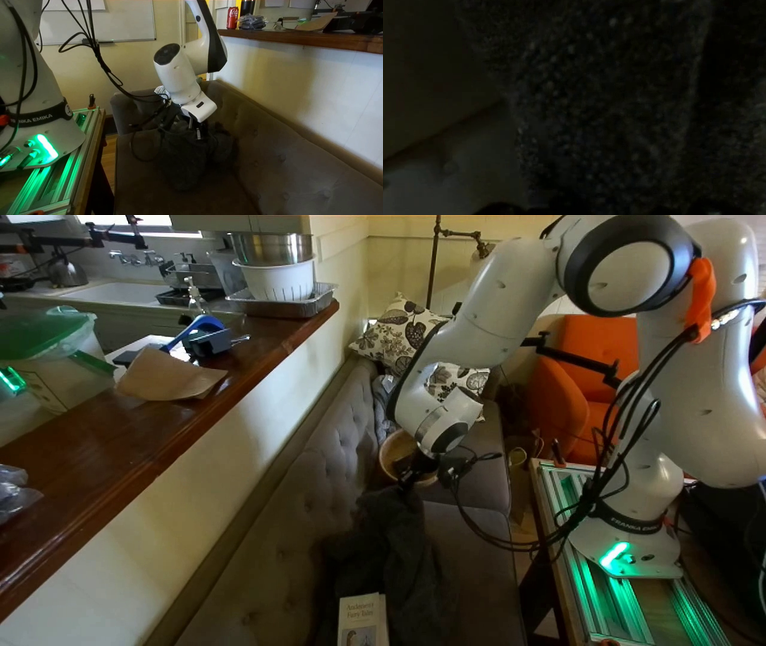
1. Next: depth of the point at column 418, row 67 minus depth of the point at column 682, row 8. Measure in inches. Number only.
10.2
2. How far would I have to move to get from the point at column 558, row 169 to the point at column 682, row 8 in a straight line? Measure in inches. Number only.
2.6
3. Looking at this photo, what's the depth of the point at column 657, row 158? Measure in inches. Number only.
5.8
4. Guess how far the point at column 603, row 168 is from the lens. Measure in inches. Number only.
5.7
5. Depth reading at the point at column 558, row 169? Measure in inches. Number only.
5.8
6. What is the depth value of the point at column 662, row 31? Measure in inches. Number only.
5.8
